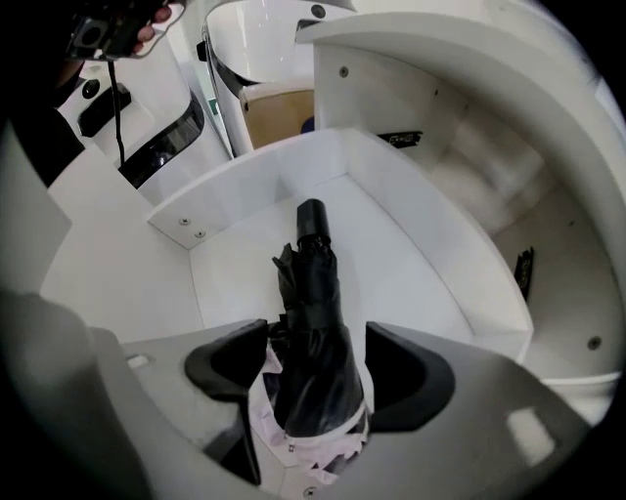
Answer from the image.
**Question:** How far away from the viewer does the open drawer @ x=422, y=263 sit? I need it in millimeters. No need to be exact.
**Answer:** 178mm

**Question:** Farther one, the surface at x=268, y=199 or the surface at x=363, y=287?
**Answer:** the surface at x=268, y=199

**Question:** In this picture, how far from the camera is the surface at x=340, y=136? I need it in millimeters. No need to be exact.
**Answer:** 178mm

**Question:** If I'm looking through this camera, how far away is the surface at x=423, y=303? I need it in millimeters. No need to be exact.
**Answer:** 157mm

